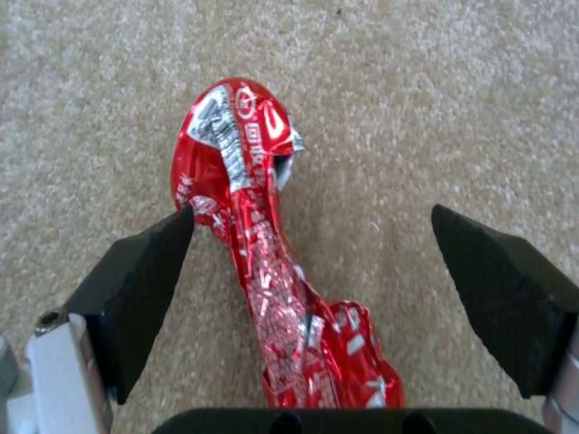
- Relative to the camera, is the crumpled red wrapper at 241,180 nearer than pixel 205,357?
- Yes.
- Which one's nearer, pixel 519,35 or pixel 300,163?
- Pixel 300,163.
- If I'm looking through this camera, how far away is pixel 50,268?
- 162 millimeters.
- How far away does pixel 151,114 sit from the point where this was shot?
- 190 millimeters.
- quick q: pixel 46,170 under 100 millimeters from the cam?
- No.
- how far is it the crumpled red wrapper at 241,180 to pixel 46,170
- 142 millimeters.
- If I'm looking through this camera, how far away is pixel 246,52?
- 203 millimeters.
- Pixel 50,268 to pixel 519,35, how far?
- 322 millimeters.
